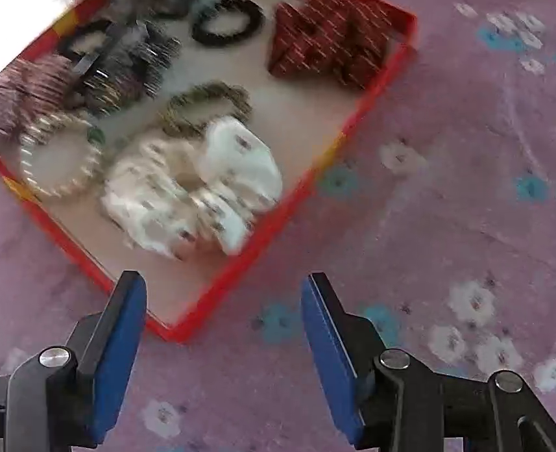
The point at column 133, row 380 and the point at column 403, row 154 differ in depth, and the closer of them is the point at column 133, row 380.
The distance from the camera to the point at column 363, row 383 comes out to 7.6cm.
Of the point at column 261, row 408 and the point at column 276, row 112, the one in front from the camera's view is the point at column 261, row 408.
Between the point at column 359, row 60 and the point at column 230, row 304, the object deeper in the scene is the point at column 359, row 60.
